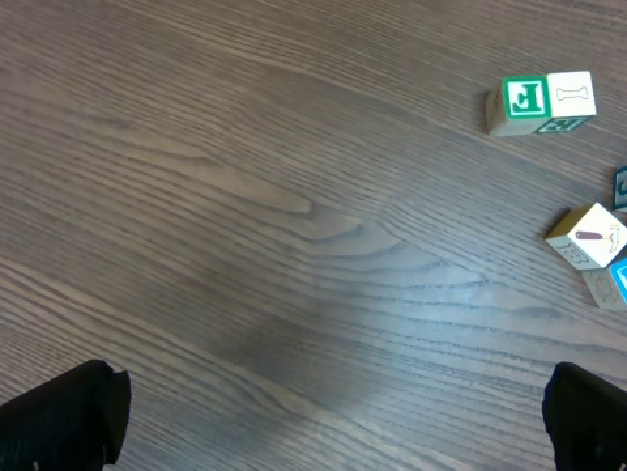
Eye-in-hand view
Work out how far left or right the pale wooden cube located at (589, 236) is from the claw.
(A) right by 7 inches (B) left by 7 inches
A
Teleop check — nudging the hand 3 inches forward, would it still be short of the pale wooden cube located at (589, 236)?
(A) No (B) Yes
B
